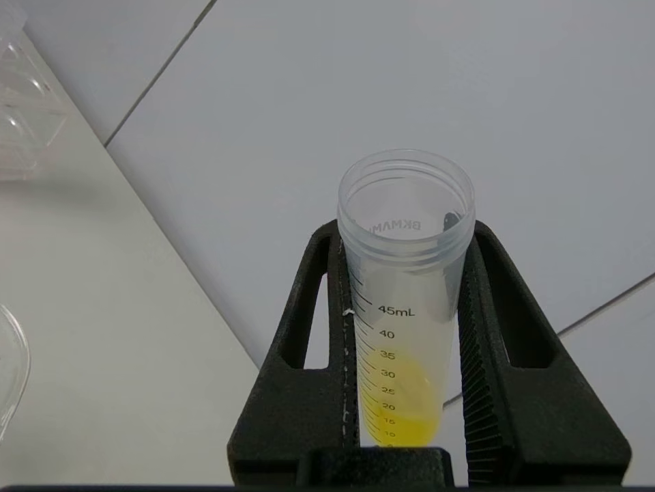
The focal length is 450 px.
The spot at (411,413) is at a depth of 135 millimeters.
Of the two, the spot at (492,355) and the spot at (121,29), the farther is the spot at (121,29).
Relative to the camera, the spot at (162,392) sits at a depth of 327 millimeters.
